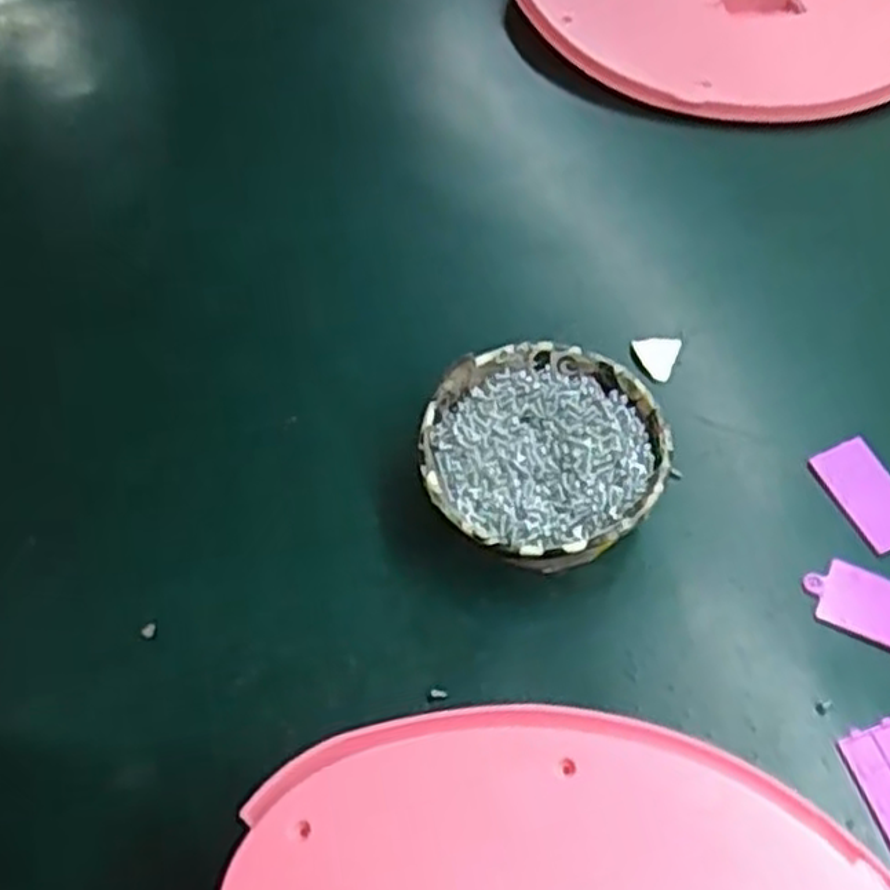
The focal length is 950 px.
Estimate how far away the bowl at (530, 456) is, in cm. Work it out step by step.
Edges: (418, 456), (672, 456)
Physical span ≈ 12.3 cm
Span in pixels = 672 - 418 = 254 px
Depth = focal length × physical span / span in pixels = 950 × 12.3 / 254 = 46.0 cm
